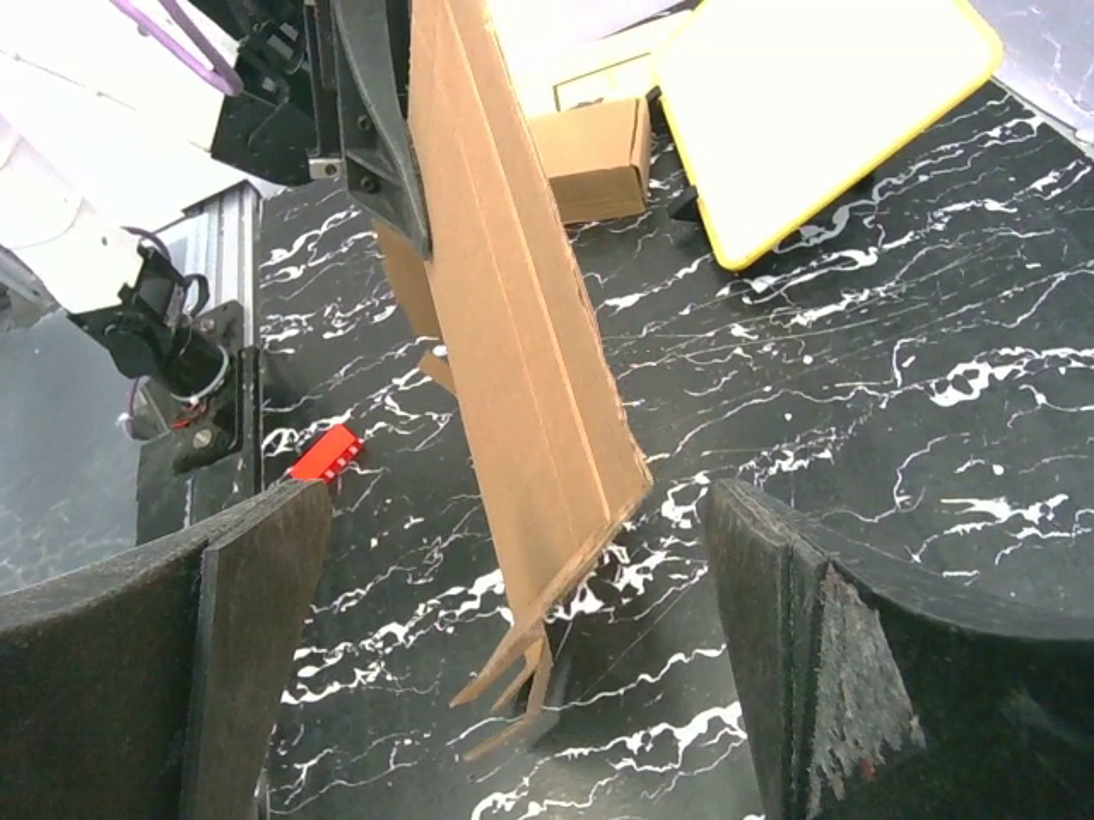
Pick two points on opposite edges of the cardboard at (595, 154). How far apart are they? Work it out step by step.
Real span ~ 10.6 cm
Edges: (587, 107), (606, 218)
Span in the image = sqrt((606 - 587)**2 + (218 - 107)**2) = 113 px
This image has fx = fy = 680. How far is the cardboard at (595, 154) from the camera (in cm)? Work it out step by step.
Distance from the camera = focal length * real span / span in the image = 680 * 10.6 / 113 = 63.8 cm
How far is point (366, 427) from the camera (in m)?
0.573
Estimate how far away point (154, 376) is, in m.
0.603
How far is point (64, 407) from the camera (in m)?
0.726
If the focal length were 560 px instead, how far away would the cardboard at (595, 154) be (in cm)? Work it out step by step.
Distance from the camera = focal length * real span / span in the image = 560 * 10.6 / 113 = 52.5 cm
